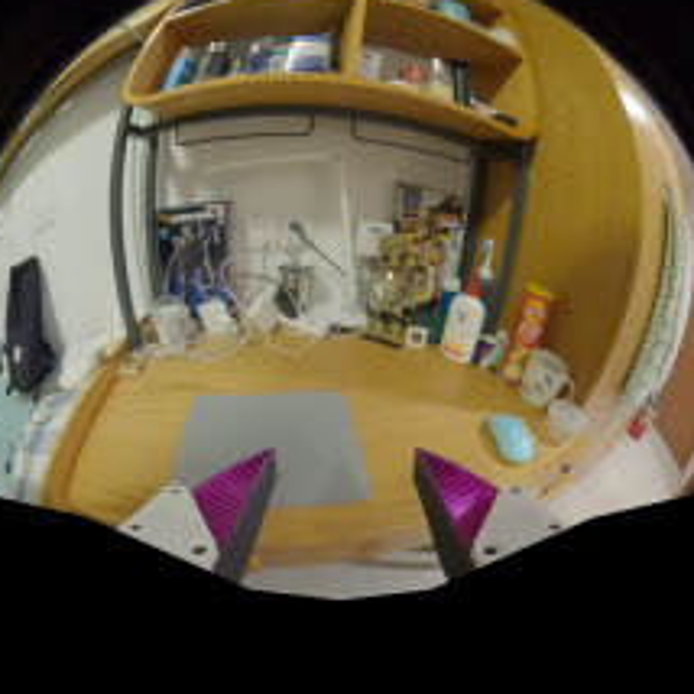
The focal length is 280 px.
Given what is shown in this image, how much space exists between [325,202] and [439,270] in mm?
354

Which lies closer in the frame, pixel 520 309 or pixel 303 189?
pixel 520 309

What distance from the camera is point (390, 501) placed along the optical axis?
0.32 m

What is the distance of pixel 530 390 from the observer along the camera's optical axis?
0.48 meters

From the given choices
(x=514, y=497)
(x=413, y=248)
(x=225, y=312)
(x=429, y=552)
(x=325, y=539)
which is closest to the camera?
(x=514, y=497)

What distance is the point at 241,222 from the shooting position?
630 mm

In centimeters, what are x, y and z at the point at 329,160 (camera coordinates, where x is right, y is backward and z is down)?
(-4.2, -59.2, -46.1)

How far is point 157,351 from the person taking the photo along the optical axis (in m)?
0.53

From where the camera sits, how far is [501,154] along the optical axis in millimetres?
513

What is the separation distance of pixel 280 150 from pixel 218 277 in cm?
34.8

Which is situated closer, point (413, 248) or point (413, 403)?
point (413, 403)

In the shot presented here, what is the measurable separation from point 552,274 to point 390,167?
47.9 cm

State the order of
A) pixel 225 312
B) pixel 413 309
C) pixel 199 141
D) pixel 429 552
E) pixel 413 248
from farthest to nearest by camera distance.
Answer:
pixel 429 552 > pixel 413 309 > pixel 413 248 > pixel 225 312 > pixel 199 141

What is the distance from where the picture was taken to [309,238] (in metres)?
0.69

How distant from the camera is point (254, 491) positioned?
0.356ft

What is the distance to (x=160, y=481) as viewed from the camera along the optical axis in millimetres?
291

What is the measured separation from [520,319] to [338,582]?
3.454 feet

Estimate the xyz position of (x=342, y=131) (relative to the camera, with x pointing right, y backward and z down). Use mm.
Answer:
(-9, -550, -532)

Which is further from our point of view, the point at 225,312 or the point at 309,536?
the point at 225,312

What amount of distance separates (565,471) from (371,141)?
30.25 inches

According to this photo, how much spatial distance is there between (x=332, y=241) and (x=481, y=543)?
2.395 ft

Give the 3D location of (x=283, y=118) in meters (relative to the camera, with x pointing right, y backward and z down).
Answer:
(-0.148, -0.497, -0.546)

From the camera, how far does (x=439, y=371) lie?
57.5 cm
